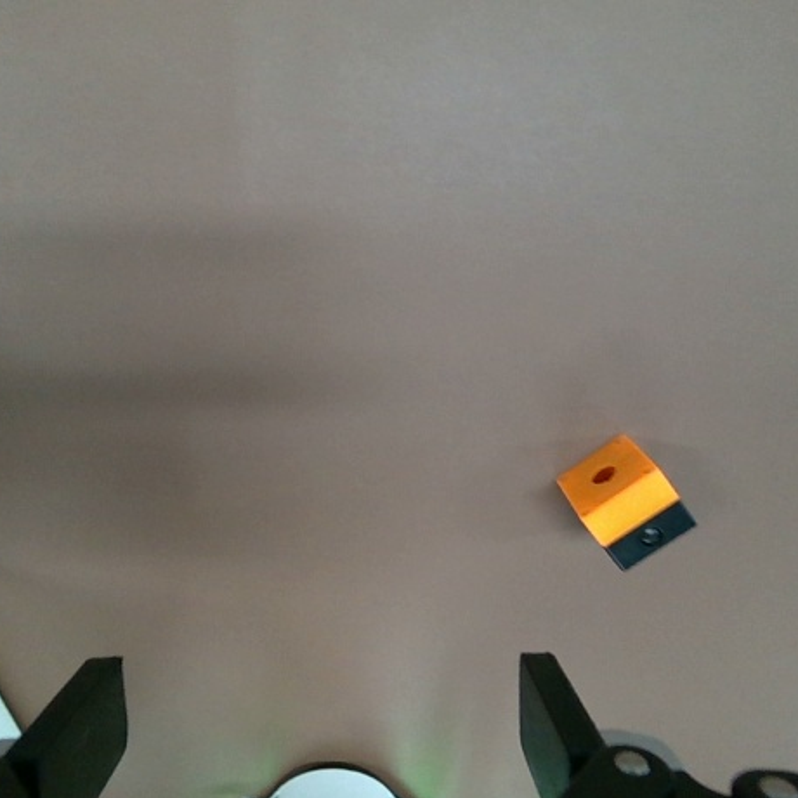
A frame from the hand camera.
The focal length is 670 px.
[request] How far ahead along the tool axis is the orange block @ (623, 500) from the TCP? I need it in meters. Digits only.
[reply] 0.357
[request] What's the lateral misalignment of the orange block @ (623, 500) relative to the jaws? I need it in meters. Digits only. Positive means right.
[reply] 0.216
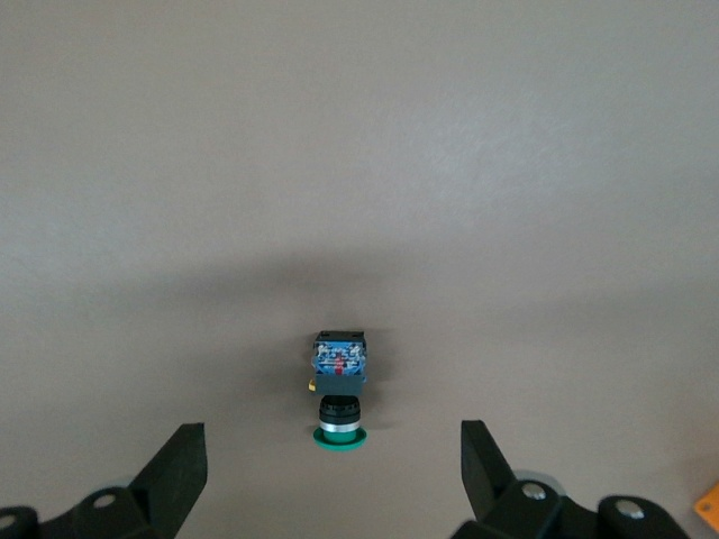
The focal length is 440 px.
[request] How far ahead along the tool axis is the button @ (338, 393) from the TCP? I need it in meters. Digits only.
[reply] 0.128
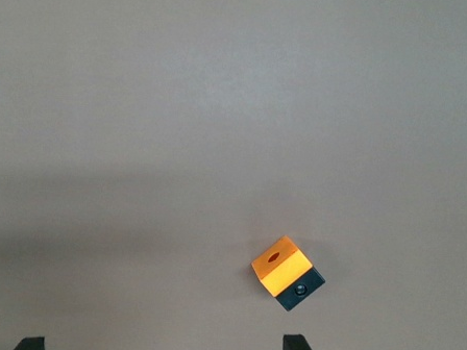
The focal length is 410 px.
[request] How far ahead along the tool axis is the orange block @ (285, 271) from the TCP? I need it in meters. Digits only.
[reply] 0.396
